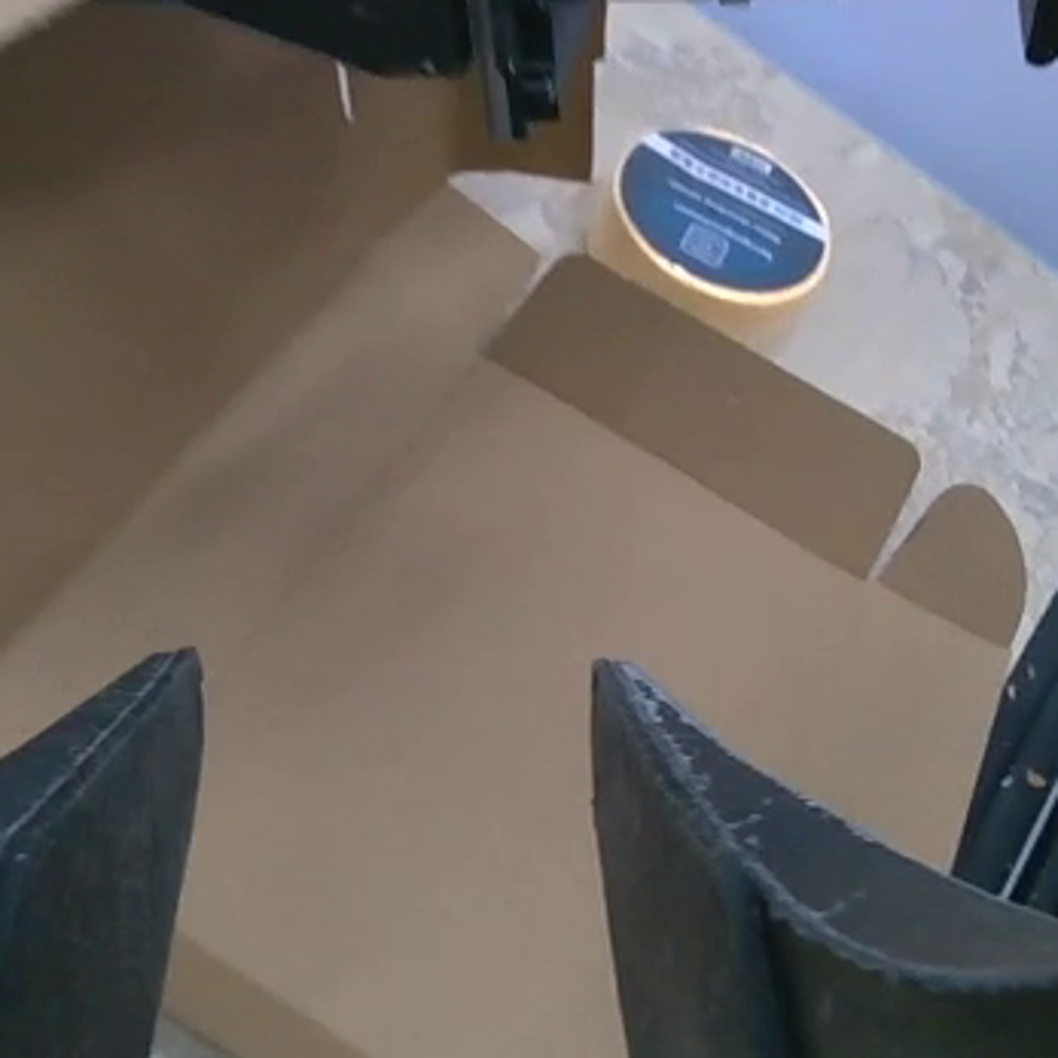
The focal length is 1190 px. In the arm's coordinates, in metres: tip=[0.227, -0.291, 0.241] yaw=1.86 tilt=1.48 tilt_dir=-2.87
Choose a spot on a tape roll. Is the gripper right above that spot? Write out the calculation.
Tape roll: pixel (714, 214)
Where the gripper would land: (241, 1051)
Gap right in the image ~ 0.162 m
Gap up in the image ~ 0.325 m
Image right, in the arm's axes = (cos(yaw), sin(yaw)) = (cos(1.86), sin(1.86)) = (-0.285, 0.958)
Image up, in the arm's axes = (-sin(yaw), cos(yaw)) = (-0.958, -0.285)
Move = gap right * image right + gap up * image up = 0.162 * (-0.285, 0.958) + 0.325 * (-0.958, -0.285) = (-0.358, 0.063) m
Goal = tip + move = (0.227, -0.291) + (-0.358, 0.063) = (-0.131, -0.228) m
Distance to move = sqrt((-0.358)**2 + 0.063**2) = 0.364 m
Lined up (within 0.02 m)? 0.364 >= 0.02, so no
